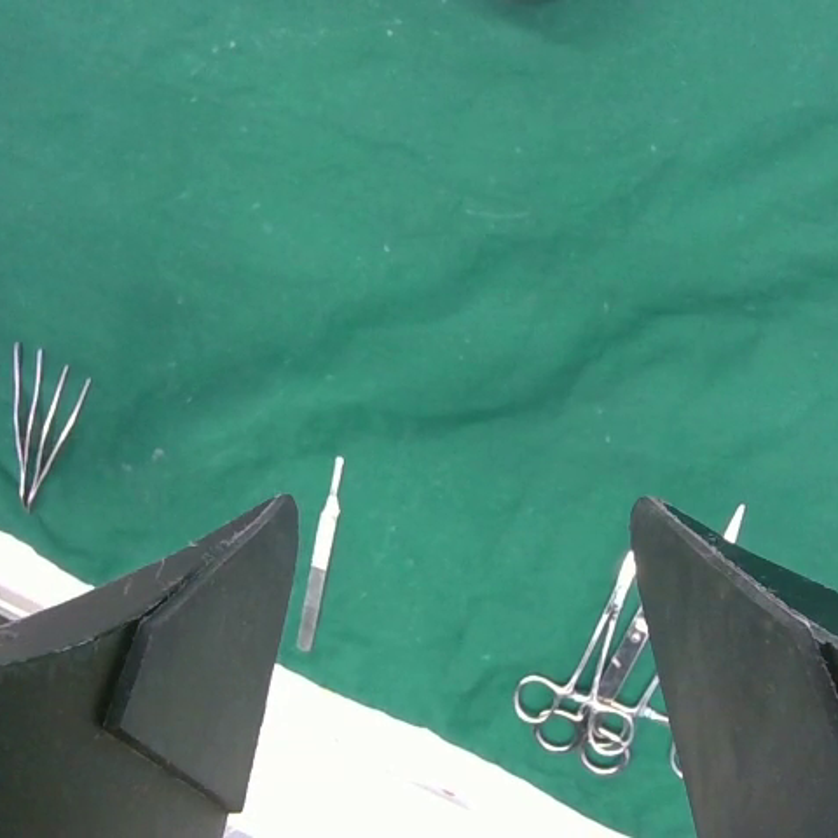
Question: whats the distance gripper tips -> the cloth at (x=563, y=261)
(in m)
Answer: 0.187 meters

